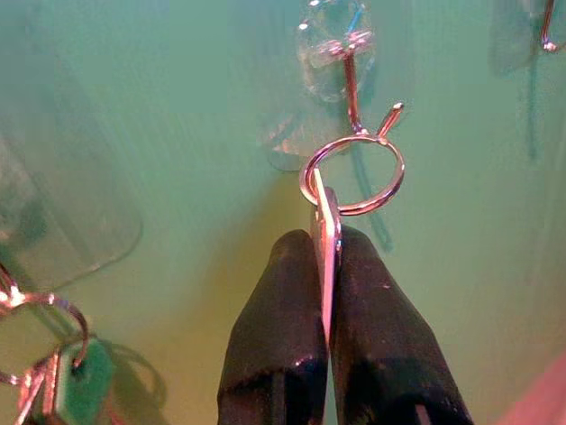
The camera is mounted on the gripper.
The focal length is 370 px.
does the camera sit more than 20 cm from the green tag at (x=76, y=390)
Format: JSON
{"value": false}

The flat silver key at (x=325, y=215) — depth? Give it in centimeters. Format: JSON
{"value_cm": 8.9}

Please tell me the depth of the point at (x=277, y=160) as seen from the camera. Give it in centimeters. Format: JSON
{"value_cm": 10.2}

